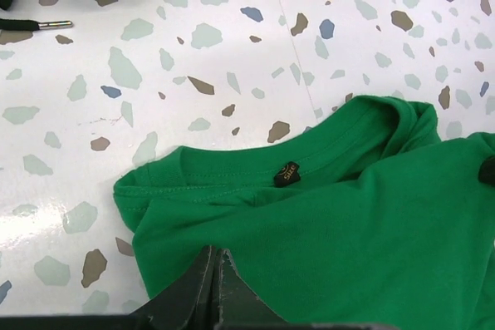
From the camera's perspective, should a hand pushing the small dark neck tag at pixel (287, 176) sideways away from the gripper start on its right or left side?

left

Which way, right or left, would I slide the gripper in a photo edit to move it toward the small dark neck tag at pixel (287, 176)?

right

